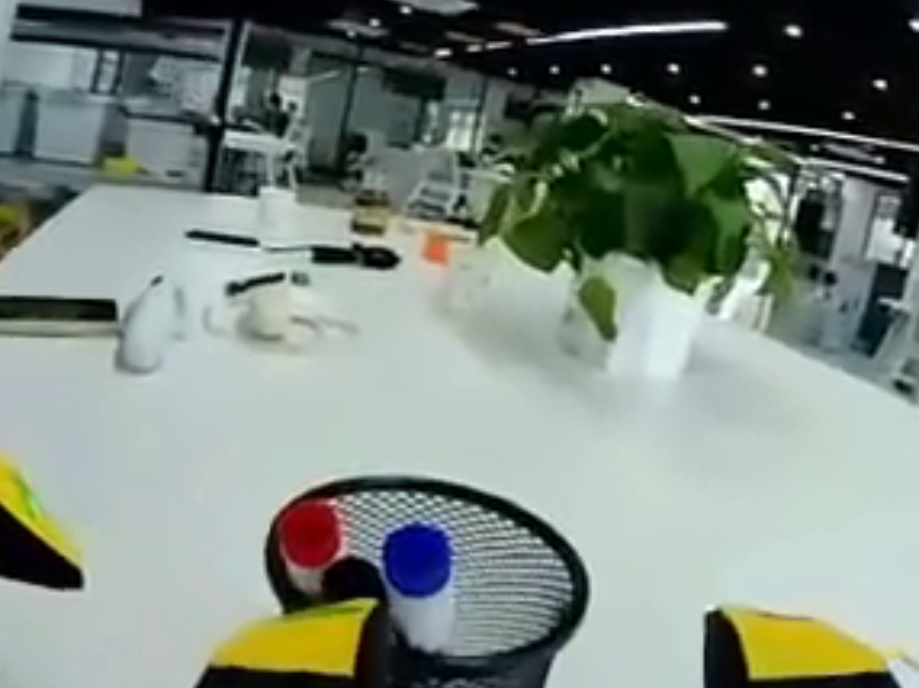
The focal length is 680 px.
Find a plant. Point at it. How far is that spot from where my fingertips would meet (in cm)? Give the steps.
Where the fingertips would meet: pixel (580, 592), depth ≈ 12.8 cm
Plant: pixel (615, 178), depth ≈ 66.5 cm
Forward = object depth - fingertip depth = 66.5 - 12.8 = 53.7 cm
Right of the fingertips ≈ 8.0 cm
Down from the fingertips ≈ -19.2 cm
Straight-line distance = sqrt(forward^2 + right^2 + down^2) = sqrt(53.7^2 + 8.0^2 + (-19.2)^2) = 57.6 cm
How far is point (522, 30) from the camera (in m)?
4.819
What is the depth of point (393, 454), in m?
0.446
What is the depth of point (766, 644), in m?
0.084
